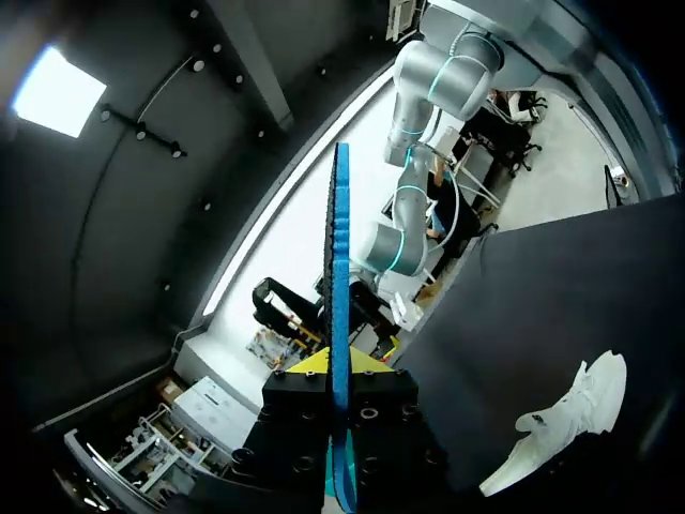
<question>How far does the point at (261, 381) lie from the point of view of this shot in meters?</question>
<answer>Approximately 3.16 metres.</answer>
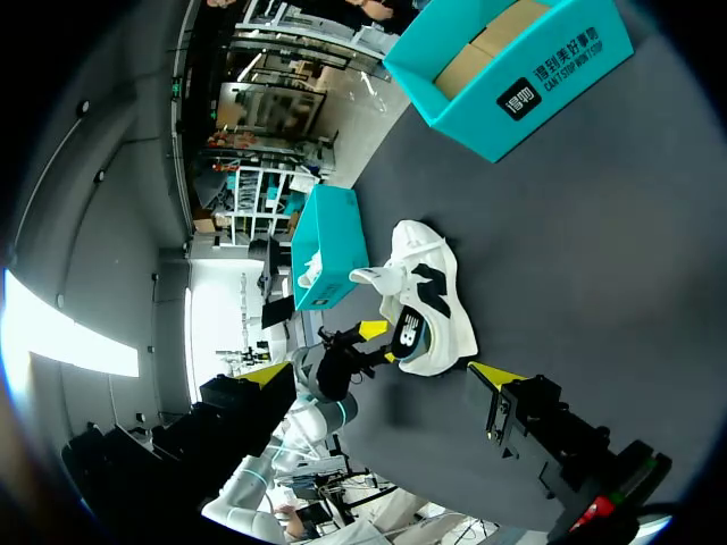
<question>How far does the point at (434, 384) lie from the point of view of this shot in meters?</question>
<answer>Approximately 0.44 metres.</answer>
